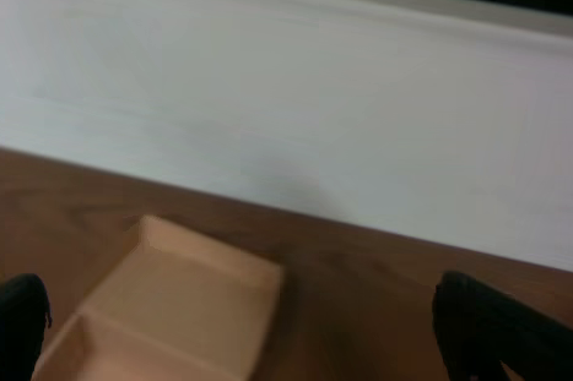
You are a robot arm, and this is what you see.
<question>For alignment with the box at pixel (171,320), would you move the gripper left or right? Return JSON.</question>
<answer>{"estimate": "left"}</answer>
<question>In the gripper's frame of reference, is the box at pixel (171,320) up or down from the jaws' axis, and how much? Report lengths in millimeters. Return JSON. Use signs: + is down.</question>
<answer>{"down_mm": 275}</answer>
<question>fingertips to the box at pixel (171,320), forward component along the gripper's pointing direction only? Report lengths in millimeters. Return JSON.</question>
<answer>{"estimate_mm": 253}</answer>
